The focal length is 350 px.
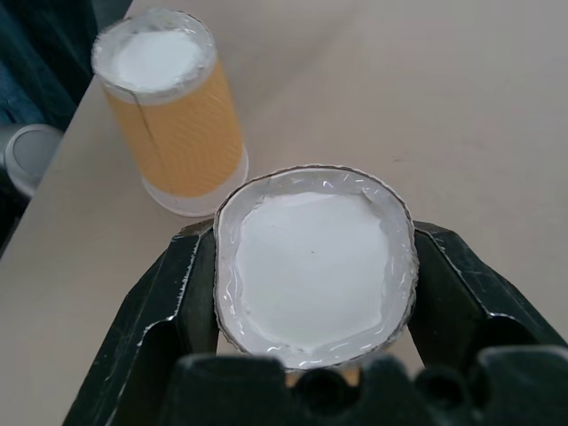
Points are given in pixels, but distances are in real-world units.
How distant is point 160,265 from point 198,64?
10.8 centimetres

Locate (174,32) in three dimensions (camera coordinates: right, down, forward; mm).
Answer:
(-50, -85, 165)

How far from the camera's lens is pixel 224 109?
170mm

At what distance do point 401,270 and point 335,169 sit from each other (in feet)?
0.10

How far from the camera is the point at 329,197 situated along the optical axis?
0.308 ft

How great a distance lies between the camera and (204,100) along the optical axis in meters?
0.15

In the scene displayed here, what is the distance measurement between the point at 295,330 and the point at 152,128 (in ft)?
0.39

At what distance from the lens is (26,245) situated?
0.20 m

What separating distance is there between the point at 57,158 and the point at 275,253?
205 millimetres

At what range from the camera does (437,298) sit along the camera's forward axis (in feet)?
0.24

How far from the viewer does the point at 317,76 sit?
0.873 ft

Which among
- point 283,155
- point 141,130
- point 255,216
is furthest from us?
point 283,155

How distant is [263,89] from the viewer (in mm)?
258

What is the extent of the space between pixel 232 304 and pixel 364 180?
0.151ft

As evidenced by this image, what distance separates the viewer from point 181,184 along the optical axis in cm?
18.4

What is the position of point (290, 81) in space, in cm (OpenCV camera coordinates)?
(0.8, -9.9, 26.3)

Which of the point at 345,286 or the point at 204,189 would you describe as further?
the point at 204,189

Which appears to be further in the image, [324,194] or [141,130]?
[141,130]

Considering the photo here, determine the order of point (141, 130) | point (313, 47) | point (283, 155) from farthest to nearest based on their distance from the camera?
point (313, 47) > point (283, 155) > point (141, 130)

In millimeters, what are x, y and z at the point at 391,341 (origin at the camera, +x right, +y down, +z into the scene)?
(23, 27, 72)

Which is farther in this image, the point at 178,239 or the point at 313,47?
the point at 313,47

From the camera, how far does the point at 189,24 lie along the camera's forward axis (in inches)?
6.38
